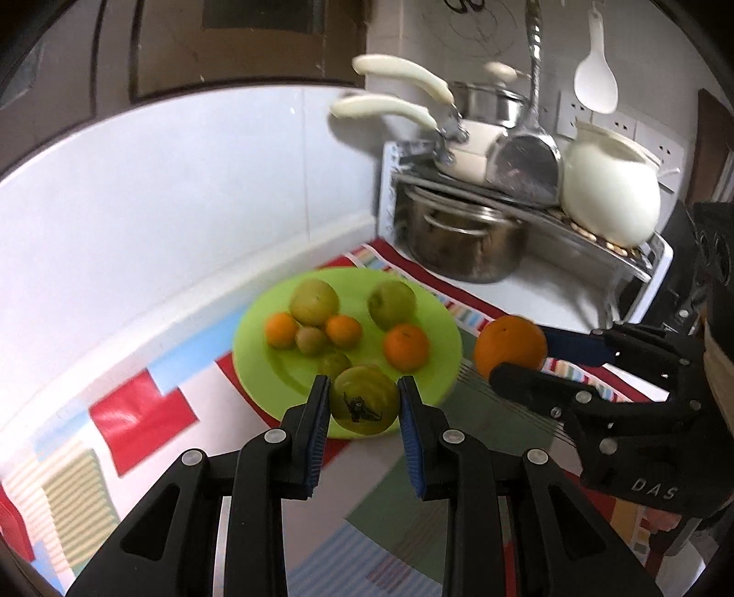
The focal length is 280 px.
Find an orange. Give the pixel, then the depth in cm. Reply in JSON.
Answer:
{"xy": [510, 345], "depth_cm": 12.7}

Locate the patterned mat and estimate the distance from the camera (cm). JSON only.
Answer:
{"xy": [138, 413], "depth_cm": 19.0}

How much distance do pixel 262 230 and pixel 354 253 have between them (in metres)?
0.138

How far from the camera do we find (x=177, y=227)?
8.41 inches

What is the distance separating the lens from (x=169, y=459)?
171mm

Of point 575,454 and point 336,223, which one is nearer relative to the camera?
point 575,454

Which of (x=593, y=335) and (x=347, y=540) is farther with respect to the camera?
(x=347, y=540)

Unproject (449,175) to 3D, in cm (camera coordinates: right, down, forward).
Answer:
(11.6, -18.4, 33.9)

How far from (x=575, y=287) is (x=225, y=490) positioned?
54.4cm

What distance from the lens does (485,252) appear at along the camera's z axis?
1.127ft

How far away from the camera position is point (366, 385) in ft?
0.356

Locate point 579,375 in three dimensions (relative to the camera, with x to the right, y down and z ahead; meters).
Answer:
(0.251, 0.075, 0.251)

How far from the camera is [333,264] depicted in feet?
1.219

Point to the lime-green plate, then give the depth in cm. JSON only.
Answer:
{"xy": [275, 381], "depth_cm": 23.1}

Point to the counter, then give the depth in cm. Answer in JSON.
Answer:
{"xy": [532, 299], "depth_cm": 36.1}

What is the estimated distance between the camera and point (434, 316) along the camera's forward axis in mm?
296

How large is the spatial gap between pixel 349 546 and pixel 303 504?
0.045 m

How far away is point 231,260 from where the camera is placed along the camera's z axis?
0.928 ft

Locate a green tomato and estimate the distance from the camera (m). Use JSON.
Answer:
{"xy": [365, 407], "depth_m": 0.105}

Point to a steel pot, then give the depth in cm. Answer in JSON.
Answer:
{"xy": [464, 239], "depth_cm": 33.8}

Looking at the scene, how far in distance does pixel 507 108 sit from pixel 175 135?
0.366 metres

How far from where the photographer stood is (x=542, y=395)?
0.099m
